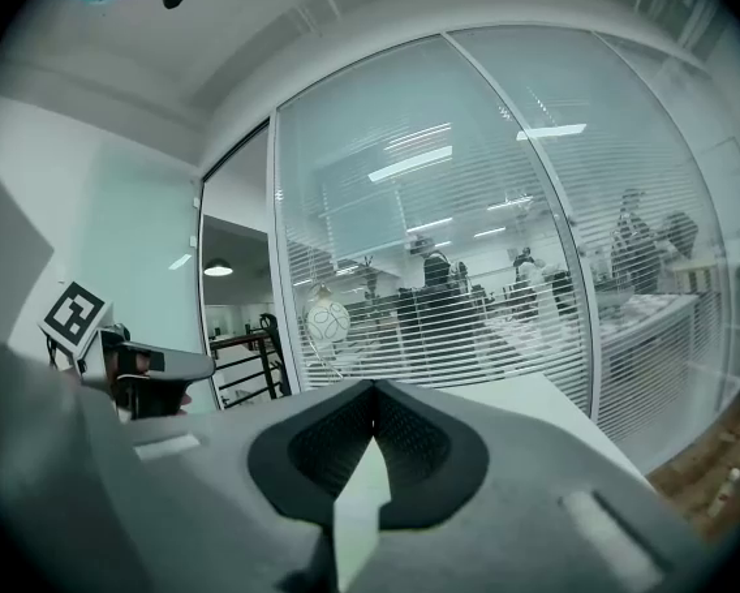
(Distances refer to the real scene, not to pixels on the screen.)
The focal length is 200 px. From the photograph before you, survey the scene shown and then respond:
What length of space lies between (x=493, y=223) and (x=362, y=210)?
44.0 cm

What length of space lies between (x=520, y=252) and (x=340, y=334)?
1.904 feet

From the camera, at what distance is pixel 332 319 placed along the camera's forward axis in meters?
0.539

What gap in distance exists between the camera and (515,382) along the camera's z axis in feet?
1.420

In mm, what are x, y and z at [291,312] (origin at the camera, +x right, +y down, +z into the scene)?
(-327, 66, 793)

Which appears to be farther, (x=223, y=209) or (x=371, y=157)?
(x=223, y=209)

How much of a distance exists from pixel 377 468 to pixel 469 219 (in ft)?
2.187

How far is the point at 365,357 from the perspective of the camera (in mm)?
673

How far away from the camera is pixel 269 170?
84.7 centimetres

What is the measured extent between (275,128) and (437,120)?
0.908 metres

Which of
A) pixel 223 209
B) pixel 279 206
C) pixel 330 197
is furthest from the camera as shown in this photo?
pixel 223 209

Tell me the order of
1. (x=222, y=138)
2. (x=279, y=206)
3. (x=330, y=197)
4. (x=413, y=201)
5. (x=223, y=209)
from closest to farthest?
(x=413, y=201), (x=330, y=197), (x=279, y=206), (x=222, y=138), (x=223, y=209)

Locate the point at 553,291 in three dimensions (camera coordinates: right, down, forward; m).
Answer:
(0.534, -0.009, 0.447)

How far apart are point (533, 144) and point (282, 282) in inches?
42.30

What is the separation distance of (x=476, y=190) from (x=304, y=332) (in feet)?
2.650

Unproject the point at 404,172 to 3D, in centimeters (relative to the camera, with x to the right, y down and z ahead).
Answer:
(11.7, -43.1, 60.7)

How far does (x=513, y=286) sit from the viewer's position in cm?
49.6

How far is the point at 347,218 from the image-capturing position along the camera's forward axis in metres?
0.697

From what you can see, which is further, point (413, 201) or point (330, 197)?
point (330, 197)

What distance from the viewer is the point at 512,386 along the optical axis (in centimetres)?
41.9

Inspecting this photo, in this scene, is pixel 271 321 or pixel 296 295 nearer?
pixel 296 295

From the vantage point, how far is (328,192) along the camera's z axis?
28.49 inches

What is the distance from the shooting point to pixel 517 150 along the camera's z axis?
1.481ft
